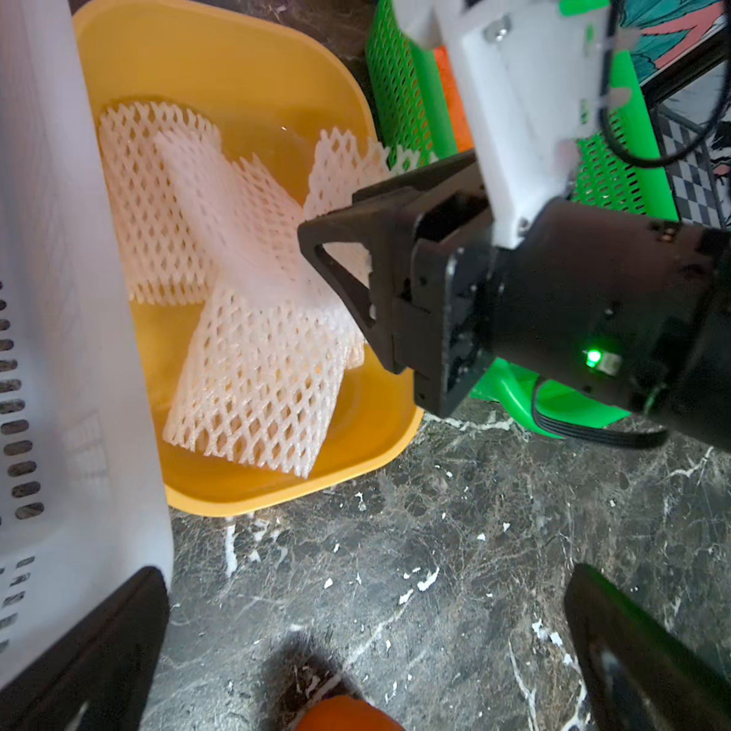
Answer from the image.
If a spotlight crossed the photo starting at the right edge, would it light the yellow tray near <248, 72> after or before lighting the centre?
After.
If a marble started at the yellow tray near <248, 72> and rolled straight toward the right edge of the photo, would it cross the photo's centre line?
Yes.
